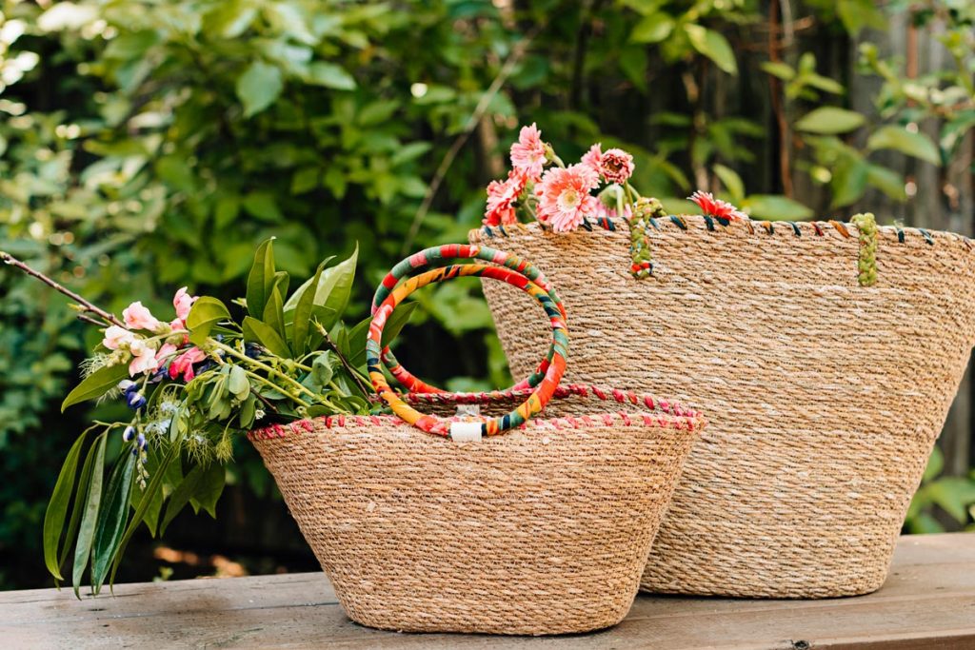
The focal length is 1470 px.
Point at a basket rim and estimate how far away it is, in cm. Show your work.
Location: (618, 419)
Endpoints: (248, 435), (696, 411)
Apparent span = sqrt((696 - 248)**2 + (435 - 411)**2) = 449 px
Physical span ~ 35.1 cm
Distance = focal length * physical span / apparent span = 1470 * 35.1 / 449 = 114.9 cm
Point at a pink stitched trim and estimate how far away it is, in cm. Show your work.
Location: (532, 423)
Endpoints: (248, 435), (700, 419)
Apparent span = sqrt((700 - 248)**2 + (435 - 419)**2) = 452 px
Physical span ~ 34.9 cm
Distance = focal length * physical span / apparent span = 1470 * 34.9 / 452 = 113.5 cm
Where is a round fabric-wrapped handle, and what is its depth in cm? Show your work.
Location: (490, 422)
Endpoints: (366, 356), (567, 348)
Apparent span = sqrt((567 - 366)**2 + (356 - 348)**2) = 201 px
Physical span ~ 15.7 cm
Distance = focal length * physical span / apparent span = 1470 * 15.7 / 201 = 114.8 cm
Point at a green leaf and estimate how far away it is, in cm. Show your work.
Location: (89, 514)
Endpoints: (75, 596), (105, 434)
Apparent span = sqrt((105 - 75)**2 + (596 - 434)**2) = 165 px
Physical span ~ 13.3 cm
Distance = focal length * physical span / apparent span = 1470 * 13.3 / 165 = 118.5 cm
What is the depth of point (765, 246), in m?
1.232
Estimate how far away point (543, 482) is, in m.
1.112
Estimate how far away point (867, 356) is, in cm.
124.9
